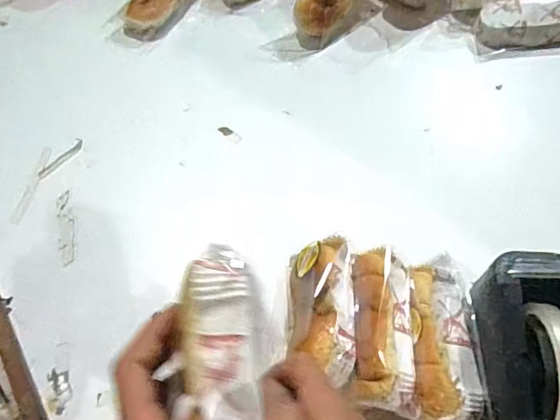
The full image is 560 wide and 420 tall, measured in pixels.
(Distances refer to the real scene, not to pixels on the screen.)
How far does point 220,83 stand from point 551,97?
1.400ft

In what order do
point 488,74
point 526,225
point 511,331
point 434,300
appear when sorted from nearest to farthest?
point 511,331 < point 434,300 < point 526,225 < point 488,74

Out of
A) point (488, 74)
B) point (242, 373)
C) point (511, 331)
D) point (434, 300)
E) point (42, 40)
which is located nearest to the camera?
point (242, 373)

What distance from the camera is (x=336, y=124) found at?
2.023ft

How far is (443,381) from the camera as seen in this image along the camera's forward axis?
385 mm

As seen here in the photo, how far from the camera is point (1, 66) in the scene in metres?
0.708

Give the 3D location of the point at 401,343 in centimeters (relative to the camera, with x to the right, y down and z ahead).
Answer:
(9.9, 10.9, 40.3)

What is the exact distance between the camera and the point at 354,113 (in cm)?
62.4

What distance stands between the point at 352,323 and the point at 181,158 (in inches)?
11.72

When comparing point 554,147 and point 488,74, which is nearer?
point 554,147

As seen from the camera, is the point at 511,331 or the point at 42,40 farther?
the point at 42,40

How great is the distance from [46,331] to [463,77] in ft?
1.915

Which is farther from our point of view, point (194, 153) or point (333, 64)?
point (333, 64)

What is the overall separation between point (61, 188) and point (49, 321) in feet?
0.534

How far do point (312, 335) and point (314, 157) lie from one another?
259mm

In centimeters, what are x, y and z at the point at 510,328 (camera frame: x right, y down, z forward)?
(17.1, 8.7, 36.8)

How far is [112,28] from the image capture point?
0.727 m

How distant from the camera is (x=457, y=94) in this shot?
2.044 feet

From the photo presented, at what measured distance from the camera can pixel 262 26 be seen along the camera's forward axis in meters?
0.711

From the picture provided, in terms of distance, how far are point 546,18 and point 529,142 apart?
0.674 feet

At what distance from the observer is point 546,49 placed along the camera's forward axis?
667 millimetres

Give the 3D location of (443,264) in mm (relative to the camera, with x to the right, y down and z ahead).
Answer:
(147, 49, 444)

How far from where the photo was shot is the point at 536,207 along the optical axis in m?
0.525
